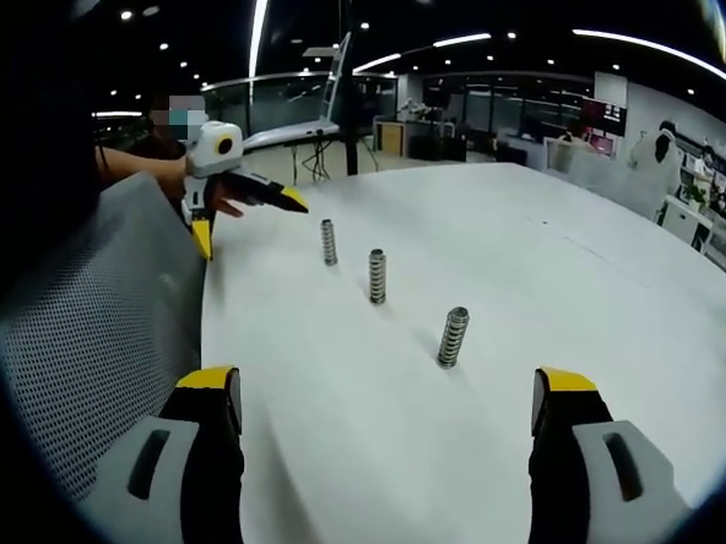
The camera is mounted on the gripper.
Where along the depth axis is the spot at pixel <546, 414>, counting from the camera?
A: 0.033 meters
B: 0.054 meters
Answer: B
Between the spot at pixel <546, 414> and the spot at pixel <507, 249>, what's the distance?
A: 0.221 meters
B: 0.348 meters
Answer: B
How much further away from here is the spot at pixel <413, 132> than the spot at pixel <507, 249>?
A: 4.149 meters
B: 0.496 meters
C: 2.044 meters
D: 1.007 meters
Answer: A
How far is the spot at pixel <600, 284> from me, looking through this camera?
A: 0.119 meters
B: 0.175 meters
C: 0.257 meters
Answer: C
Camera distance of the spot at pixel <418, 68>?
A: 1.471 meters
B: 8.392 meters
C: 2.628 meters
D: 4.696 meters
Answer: D
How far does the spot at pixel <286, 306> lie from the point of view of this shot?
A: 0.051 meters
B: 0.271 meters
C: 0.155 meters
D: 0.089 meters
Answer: B
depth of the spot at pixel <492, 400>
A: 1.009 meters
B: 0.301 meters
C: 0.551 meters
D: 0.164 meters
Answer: D
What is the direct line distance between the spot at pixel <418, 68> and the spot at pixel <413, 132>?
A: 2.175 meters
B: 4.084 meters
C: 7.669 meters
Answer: A
